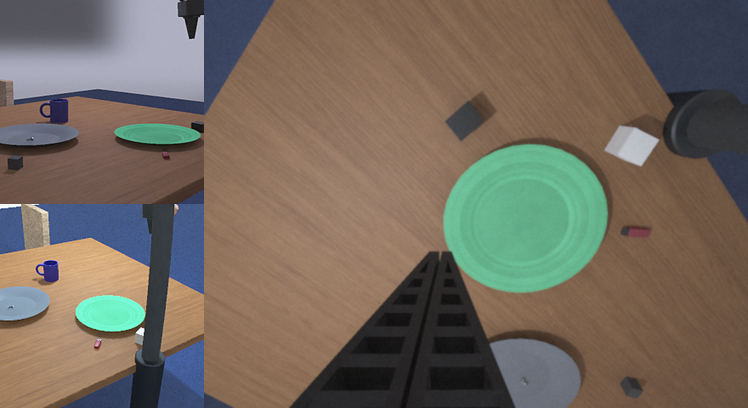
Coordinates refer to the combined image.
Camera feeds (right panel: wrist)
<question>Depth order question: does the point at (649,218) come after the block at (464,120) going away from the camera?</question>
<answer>Yes.</answer>
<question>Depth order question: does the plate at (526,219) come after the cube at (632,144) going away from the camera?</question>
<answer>Yes.</answer>
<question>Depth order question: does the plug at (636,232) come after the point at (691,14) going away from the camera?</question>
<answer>No.</answer>
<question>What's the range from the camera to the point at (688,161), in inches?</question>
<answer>14.5 in.</answer>
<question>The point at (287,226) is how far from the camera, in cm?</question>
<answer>41.6 cm.</answer>
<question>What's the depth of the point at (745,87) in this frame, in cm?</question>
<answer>92.1 cm.</answer>
